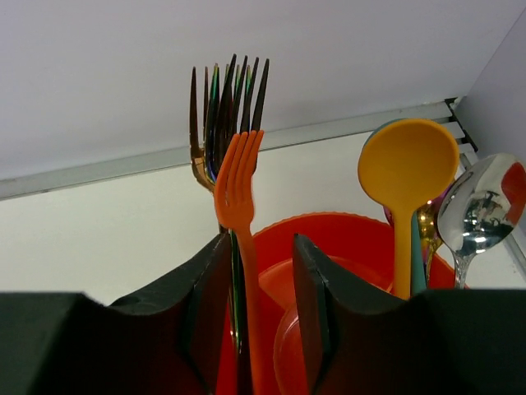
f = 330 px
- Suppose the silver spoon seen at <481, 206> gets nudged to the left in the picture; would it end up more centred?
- yes
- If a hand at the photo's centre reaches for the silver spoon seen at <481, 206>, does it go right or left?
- right
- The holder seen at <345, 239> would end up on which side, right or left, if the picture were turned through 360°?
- right
